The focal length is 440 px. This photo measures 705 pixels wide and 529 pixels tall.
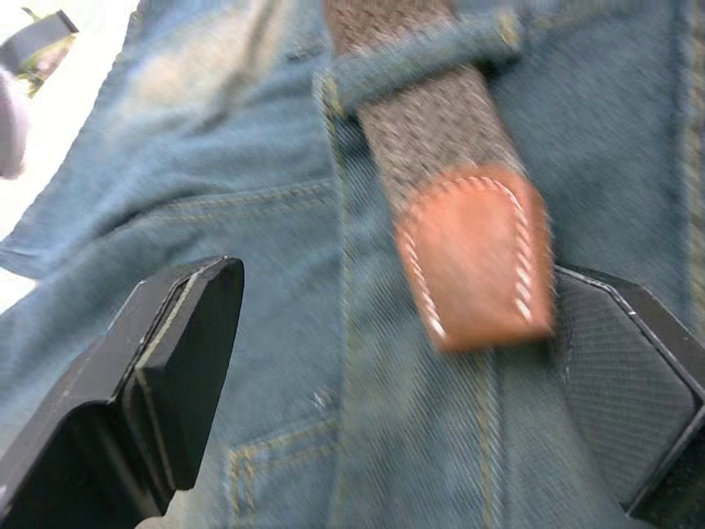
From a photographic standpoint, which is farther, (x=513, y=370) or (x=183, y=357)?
(x=513, y=370)

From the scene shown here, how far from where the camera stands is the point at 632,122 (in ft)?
0.321

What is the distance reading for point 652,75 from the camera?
0.321 ft

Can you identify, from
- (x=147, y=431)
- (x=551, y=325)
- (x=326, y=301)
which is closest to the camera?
(x=147, y=431)

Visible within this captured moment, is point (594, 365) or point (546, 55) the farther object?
point (546, 55)

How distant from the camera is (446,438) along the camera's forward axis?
96 millimetres

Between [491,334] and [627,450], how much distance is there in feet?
0.096

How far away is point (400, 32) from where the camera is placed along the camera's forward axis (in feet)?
0.368

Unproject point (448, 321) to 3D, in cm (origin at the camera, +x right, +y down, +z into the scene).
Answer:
(2.0, 1.2, 9.0)

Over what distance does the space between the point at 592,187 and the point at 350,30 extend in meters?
0.075

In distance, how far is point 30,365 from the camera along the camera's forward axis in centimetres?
16.3

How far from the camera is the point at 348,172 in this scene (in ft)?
0.410

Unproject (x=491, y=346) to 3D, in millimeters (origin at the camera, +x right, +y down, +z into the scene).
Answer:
(32, 19, 98)

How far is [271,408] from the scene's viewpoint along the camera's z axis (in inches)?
4.52

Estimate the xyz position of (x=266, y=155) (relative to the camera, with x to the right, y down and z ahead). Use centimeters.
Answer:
(-3.0, -3.7, 15.0)

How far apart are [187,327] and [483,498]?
0.225 feet

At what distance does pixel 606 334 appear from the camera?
73 millimetres

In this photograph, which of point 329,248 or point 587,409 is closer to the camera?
point 587,409

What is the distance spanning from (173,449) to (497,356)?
0.068 meters

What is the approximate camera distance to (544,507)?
84 millimetres

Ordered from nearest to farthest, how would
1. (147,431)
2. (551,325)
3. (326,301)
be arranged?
(147,431), (551,325), (326,301)

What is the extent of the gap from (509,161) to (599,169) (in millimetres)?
23

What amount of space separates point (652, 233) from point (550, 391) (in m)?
0.041
